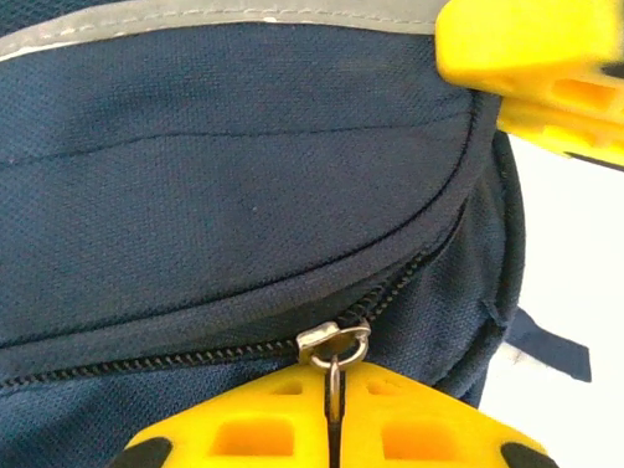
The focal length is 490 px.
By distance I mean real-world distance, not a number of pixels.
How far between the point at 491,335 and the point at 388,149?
0.138ft

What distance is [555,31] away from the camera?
2.96 inches

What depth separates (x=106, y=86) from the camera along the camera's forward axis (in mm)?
83

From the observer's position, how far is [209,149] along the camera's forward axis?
0.08m

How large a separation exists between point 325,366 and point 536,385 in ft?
0.87

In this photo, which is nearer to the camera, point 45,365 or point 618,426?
point 45,365

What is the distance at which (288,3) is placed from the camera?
87mm

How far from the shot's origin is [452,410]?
0.234ft

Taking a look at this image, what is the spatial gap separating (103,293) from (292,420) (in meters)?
0.04

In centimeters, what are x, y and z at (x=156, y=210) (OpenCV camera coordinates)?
(-2.5, -0.4, 8.0)

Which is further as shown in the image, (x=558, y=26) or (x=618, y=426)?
(x=618, y=426)

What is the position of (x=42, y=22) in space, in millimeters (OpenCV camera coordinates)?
(-46, -36, 85)

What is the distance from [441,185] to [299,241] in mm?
26

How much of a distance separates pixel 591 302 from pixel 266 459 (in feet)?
1.11

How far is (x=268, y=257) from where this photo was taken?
0.08 metres

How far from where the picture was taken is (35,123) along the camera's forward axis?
8.3 centimetres

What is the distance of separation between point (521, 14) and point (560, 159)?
0.32 m

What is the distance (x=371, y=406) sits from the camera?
7.3 centimetres

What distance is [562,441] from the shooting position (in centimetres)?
28.7

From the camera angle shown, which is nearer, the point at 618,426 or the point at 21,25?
the point at 21,25

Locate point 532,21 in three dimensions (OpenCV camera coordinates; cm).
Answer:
(3.7, -3.5, 7.9)
